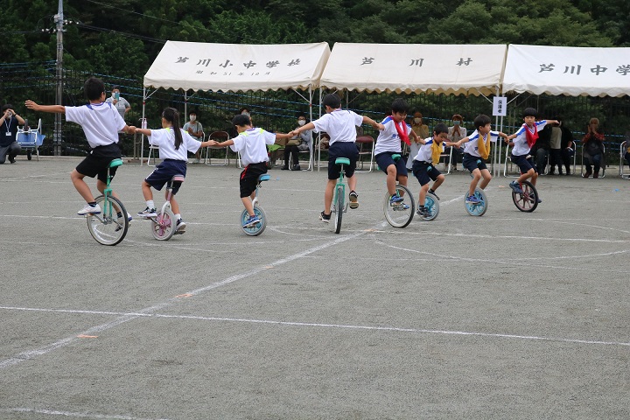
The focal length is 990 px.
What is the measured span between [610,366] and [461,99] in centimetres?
3355

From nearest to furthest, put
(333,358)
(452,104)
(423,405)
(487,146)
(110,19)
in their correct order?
(423,405)
(333,358)
(487,146)
(452,104)
(110,19)

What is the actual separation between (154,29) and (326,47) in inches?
933

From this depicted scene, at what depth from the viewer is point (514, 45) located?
26891 mm

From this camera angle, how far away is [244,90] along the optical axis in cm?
2789

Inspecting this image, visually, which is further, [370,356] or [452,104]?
[452,104]

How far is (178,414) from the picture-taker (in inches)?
215

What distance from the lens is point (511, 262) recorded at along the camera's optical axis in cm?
1109

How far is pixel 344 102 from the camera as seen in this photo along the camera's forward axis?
35.4 metres

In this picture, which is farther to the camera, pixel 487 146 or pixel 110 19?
pixel 110 19

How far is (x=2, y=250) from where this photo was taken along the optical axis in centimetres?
1155

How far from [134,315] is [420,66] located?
20089 mm

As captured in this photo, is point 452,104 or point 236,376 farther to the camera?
point 452,104

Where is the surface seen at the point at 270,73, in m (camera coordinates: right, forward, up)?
(-1.25, 27.89, 3.84)

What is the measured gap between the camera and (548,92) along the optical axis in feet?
83.5

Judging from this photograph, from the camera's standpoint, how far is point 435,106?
39.5 metres

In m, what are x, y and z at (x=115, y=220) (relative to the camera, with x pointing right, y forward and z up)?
(-2.45, 12.17, -0.13)

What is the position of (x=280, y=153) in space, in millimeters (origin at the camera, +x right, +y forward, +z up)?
(-1057, 30250, 1726)

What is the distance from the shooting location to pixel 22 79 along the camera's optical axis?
3569cm

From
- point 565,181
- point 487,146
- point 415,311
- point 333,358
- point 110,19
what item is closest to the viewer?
point 333,358

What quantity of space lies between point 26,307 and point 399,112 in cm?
774

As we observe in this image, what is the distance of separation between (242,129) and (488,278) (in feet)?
15.0

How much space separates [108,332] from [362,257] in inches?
178
